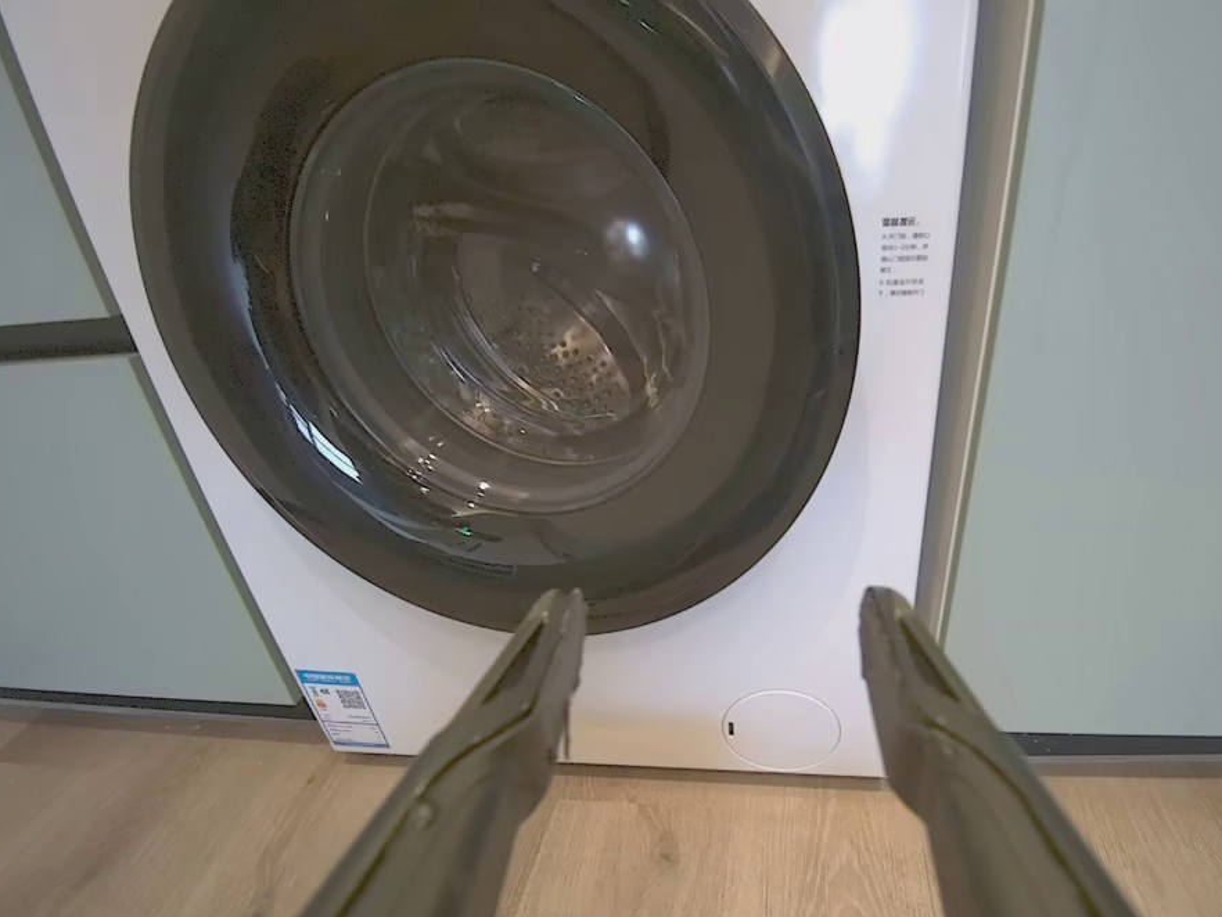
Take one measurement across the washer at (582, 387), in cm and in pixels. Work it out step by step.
Actual span ≈ 60.2 cm
Edges: (154, 387), (937, 387)
Span in the image = 937 − 154 = 783 px
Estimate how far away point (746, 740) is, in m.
0.66
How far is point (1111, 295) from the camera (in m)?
0.46
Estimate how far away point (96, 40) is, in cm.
41.0
